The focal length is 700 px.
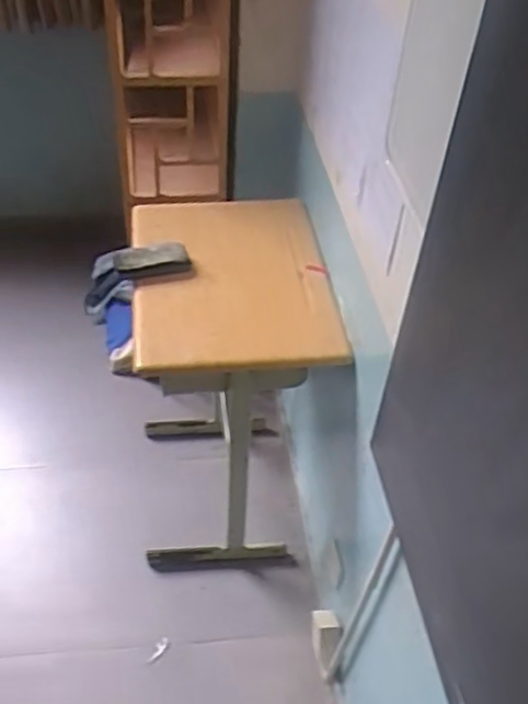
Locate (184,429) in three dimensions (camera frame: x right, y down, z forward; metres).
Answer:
(-0.253, 0.250, 2.212)

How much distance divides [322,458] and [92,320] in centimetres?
112.5

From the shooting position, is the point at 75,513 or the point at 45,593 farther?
the point at 75,513

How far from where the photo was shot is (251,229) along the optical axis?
1.72 meters

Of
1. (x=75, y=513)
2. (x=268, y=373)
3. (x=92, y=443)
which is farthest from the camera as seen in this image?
(x=92, y=443)

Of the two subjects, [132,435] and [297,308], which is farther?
[132,435]

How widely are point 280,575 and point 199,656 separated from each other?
32.0 cm

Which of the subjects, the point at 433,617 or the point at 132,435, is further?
the point at 132,435

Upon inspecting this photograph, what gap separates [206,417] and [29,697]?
97.2 cm

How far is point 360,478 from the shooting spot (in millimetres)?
1389

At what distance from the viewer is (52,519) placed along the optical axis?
1971mm

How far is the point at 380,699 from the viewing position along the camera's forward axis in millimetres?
1431

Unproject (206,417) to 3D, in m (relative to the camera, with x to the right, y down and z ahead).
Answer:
(-0.183, 0.212, 2.214)

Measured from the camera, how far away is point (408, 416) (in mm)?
785

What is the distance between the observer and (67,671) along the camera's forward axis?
1606mm

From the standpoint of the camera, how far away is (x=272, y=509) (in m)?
2.09

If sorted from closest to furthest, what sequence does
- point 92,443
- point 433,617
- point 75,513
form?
point 433,617, point 75,513, point 92,443

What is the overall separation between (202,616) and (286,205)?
1045mm

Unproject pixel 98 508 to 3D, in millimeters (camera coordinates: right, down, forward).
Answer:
(-485, 457, 1993)

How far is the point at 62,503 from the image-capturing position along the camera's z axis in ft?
6.60

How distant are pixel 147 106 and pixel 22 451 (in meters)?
1.06

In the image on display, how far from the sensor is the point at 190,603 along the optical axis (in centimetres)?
174.8

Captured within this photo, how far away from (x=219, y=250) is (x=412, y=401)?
0.98 m
